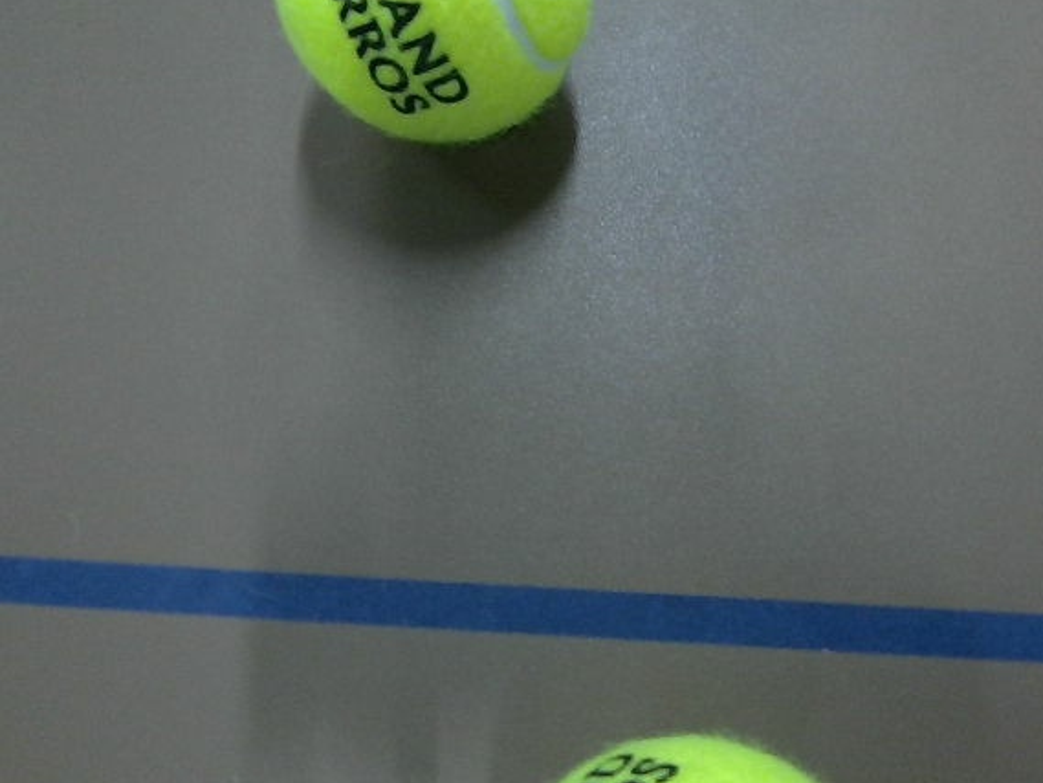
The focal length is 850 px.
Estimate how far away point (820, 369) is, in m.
0.199
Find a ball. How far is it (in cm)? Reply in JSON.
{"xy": [442, 43], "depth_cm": 16.4}
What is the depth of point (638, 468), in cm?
19.3
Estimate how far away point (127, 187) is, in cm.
21.1
